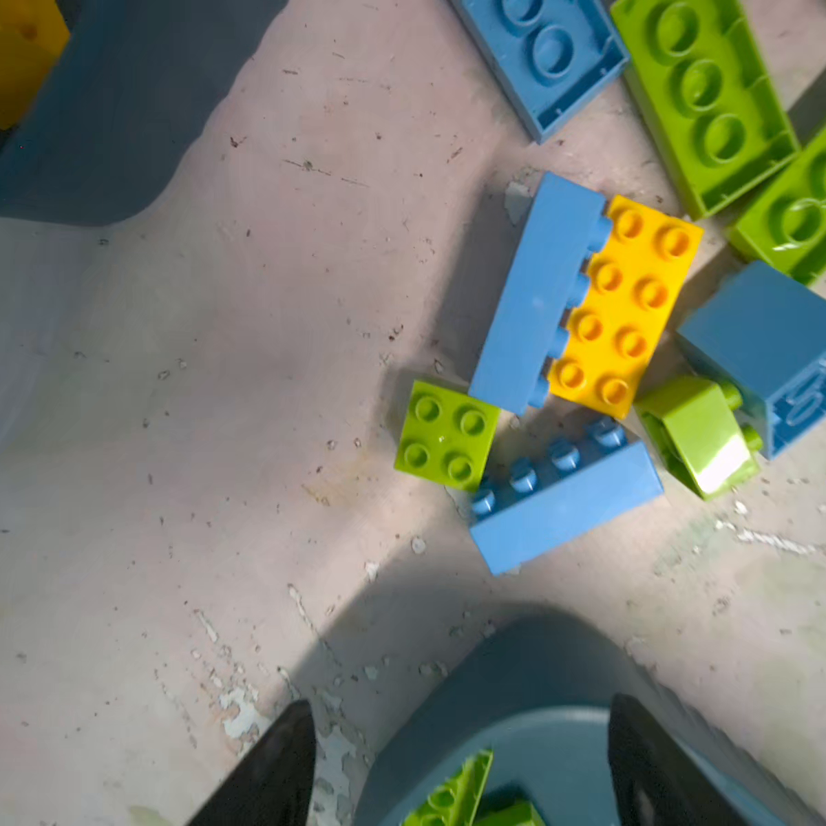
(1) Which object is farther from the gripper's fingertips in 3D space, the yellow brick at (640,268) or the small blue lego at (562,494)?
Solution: the yellow brick
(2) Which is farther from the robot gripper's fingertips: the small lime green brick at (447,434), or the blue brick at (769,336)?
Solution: the blue brick
